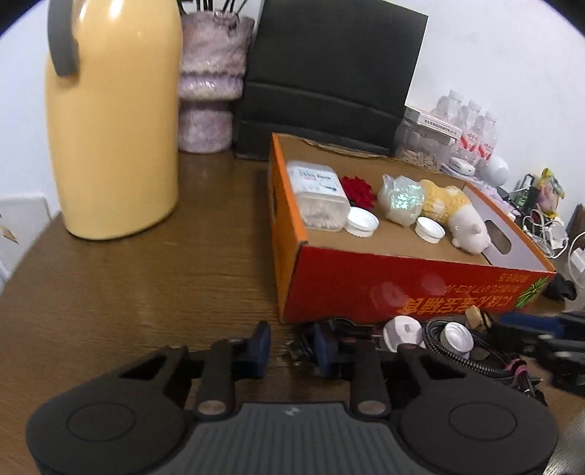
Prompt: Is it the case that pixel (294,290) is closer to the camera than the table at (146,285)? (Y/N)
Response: Y

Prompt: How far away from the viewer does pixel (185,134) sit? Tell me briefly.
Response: Close to 14.8 in.

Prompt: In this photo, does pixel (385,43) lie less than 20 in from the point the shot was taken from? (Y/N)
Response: Y

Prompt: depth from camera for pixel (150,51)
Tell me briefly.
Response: Maybe 5.5 in.

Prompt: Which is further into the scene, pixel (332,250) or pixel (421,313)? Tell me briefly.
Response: Looks like pixel (421,313).

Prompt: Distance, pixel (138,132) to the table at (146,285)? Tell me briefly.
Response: Somewhere around 4.9 in.

